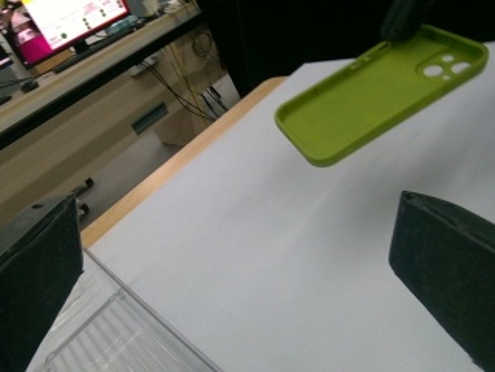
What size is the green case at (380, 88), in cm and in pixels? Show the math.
Physical span: about 15.5 cm
Opposite edges: (292, 143), (463, 37)
Apparent span = sqrt((463 - 292)^2 + (143 - 37)^2) = 201 px
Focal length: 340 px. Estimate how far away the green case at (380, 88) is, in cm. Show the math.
Depth = focal length * physical span / apparent span = 340 * 15.5 / 201 = 26.2 cm
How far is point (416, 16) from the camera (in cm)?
27.2
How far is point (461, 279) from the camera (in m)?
0.07
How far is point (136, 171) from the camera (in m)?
2.16
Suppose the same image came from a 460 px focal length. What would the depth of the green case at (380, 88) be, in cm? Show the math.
Depth = focal length * physical span / apparent span = 460 * 15.5 / 201 = 35.5 cm
